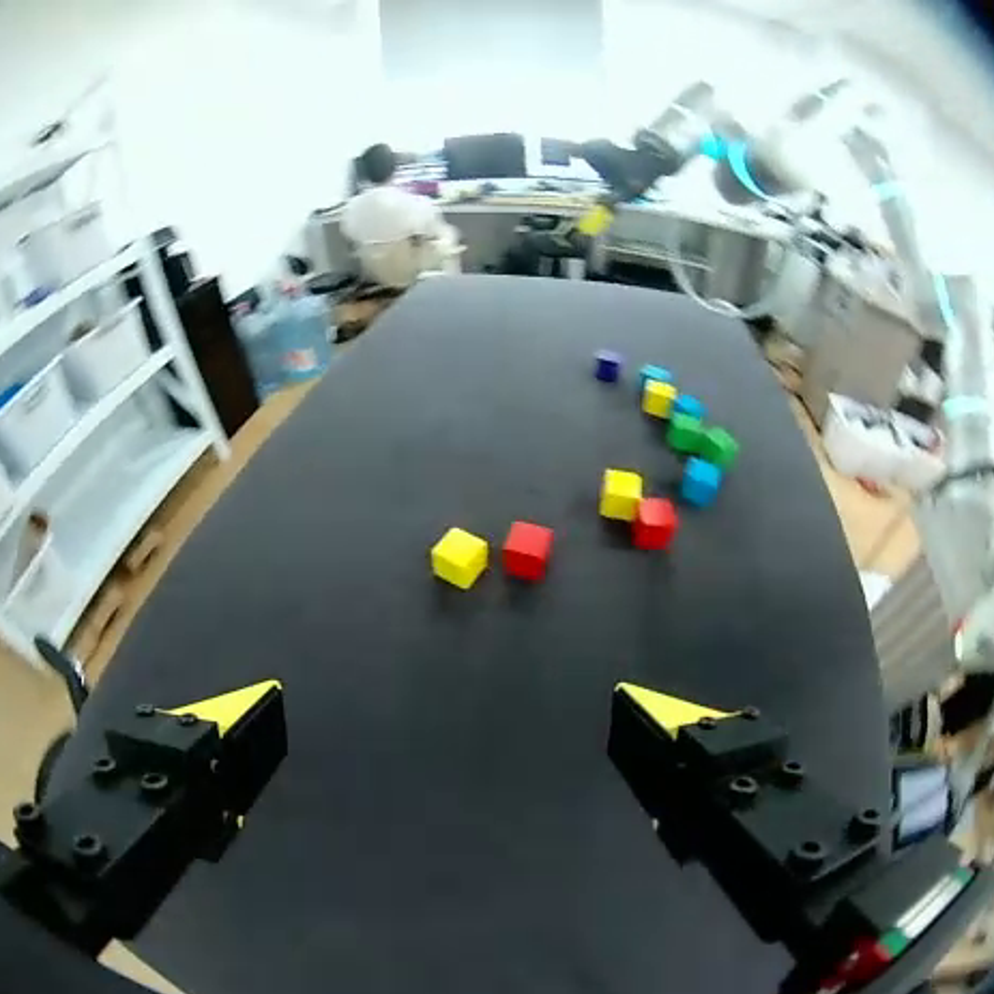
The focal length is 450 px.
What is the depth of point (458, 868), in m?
0.214
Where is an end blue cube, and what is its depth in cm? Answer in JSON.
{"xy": [608, 363], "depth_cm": 53.2}
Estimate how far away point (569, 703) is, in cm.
28.3
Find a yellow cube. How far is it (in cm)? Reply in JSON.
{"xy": [460, 552], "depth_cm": 34.4}
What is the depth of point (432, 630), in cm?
33.3
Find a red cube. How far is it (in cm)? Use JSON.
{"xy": [527, 546], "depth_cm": 34.2}
